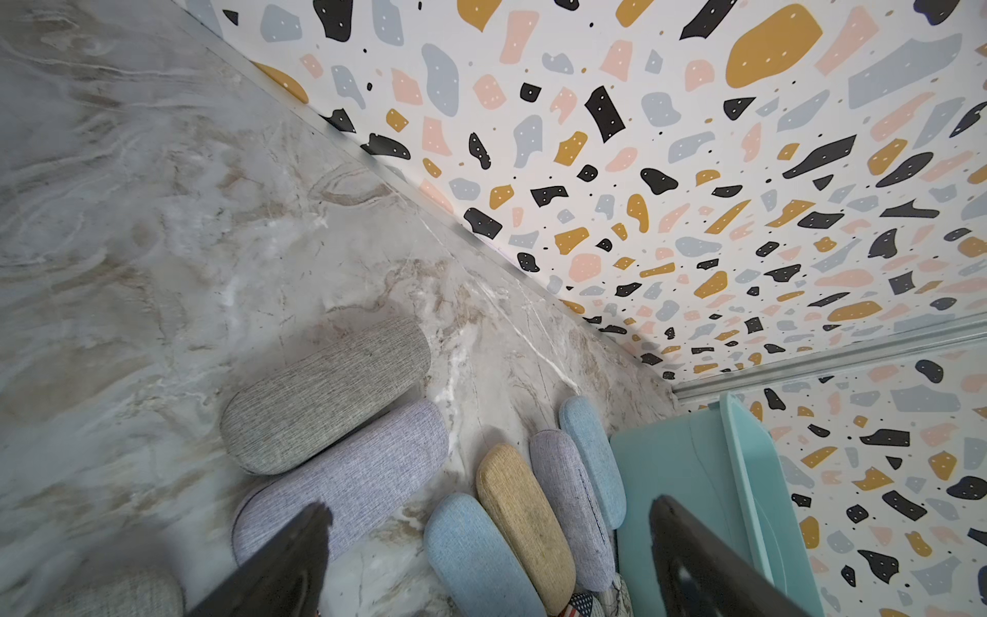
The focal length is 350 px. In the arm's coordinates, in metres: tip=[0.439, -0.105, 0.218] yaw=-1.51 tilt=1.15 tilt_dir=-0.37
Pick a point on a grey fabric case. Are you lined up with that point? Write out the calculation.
Grey fabric case: at (296, 412)
Going straight down, the gripper lands at: (274, 523)
Offset right in the image ~ -0.013 m (measured in the arm's xy plane; from this camera angle, the point appears right of the landing spot)
Offset up in the image ~ 0.058 m
Image right, in the arm's axes = (cos(yaw), sin(yaw)) = (cos(-1.51), sin(-1.51)) = (0.061, -0.998)
Image up, in the arm's axes = (-sin(yaw), cos(yaw)) = (0.998, 0.061)
Move = offset right * image right + offset up * image up = -0.013 * (0.061, -0.998) + 0.058 * (0.998, 0.061) = (0.057, 0.017) m
New position = tip + move = (0.439, -0.105) + (0.057, 0.017) = (0.496, -0.088) m
Length of the move = sqrt(0.057**2 + 0.017**2) = 0.059 m
Lined up (within 0.02 m)? 0.059 >= 0.02, so no
